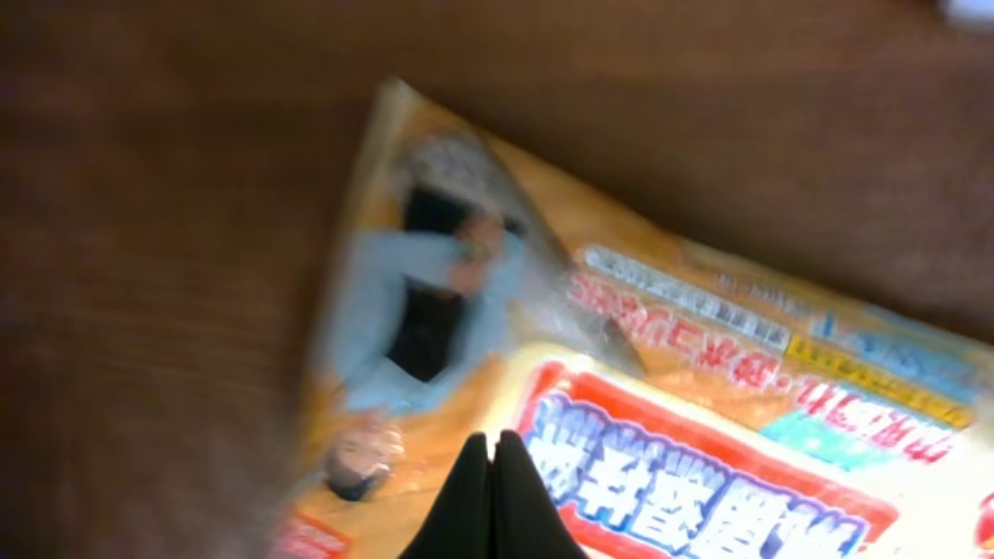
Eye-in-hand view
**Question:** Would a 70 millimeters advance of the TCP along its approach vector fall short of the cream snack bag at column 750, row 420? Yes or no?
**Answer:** No.

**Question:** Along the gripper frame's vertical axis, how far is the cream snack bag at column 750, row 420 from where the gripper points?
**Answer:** Down by 0.022 meters.

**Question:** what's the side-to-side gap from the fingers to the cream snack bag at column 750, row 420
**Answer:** Right by 0.070 meters.

